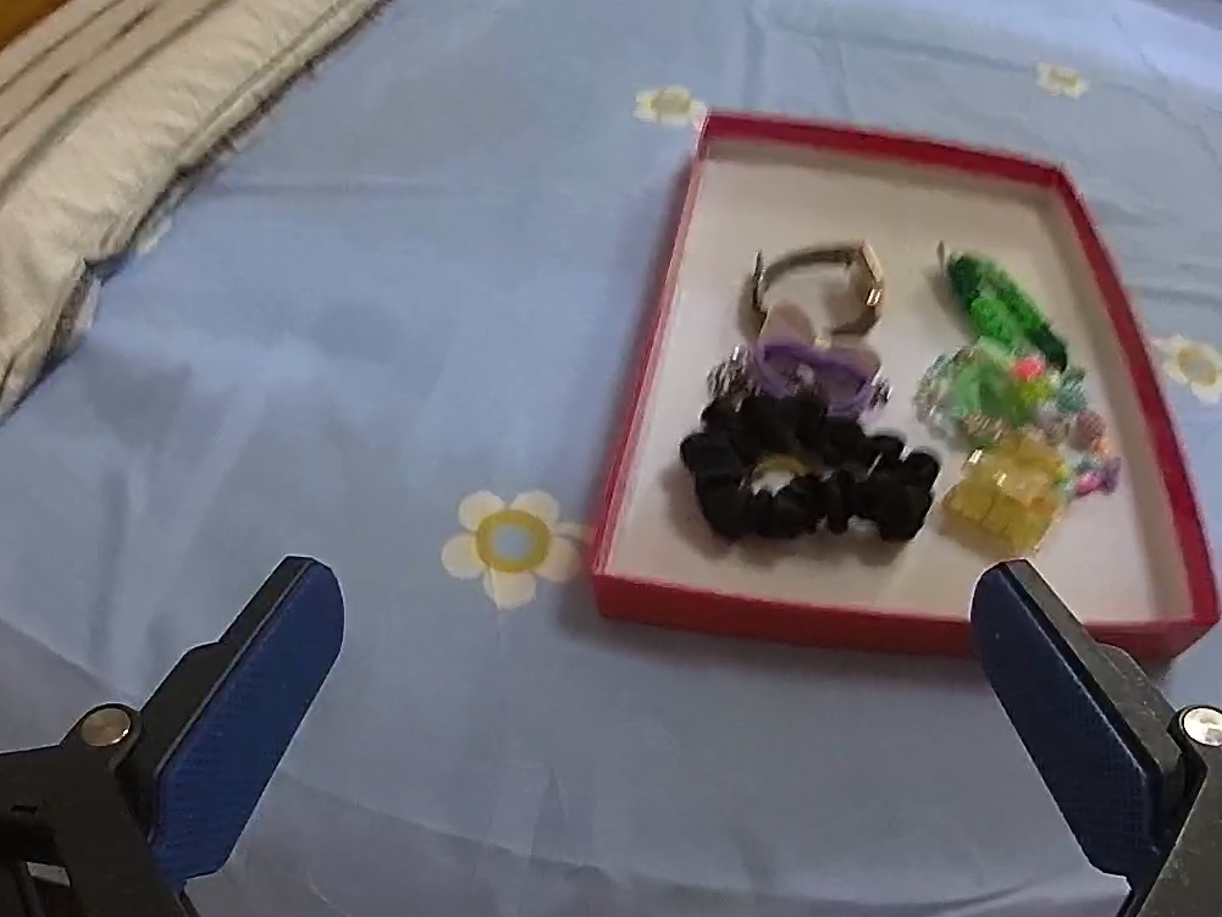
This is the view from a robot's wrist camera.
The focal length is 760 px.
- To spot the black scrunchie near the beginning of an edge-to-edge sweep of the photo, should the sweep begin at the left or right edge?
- Right.
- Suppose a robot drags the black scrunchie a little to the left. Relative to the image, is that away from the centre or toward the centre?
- Toward the centre.
